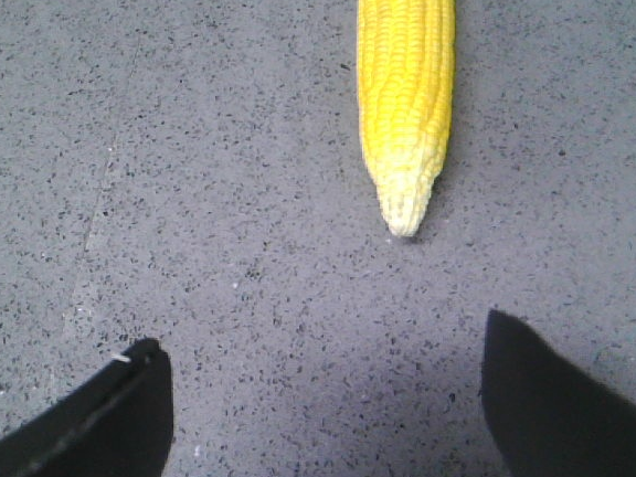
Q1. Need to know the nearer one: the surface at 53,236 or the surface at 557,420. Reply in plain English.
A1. The closer one is the surface at 557,420.

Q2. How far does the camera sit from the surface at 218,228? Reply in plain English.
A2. Looks like 0.271 meters.

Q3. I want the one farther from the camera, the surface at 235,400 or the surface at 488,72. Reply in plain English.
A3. It would be the surface at 488,72.

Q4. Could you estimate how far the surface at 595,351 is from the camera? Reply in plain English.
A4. Somewhere near 0.239 meters.

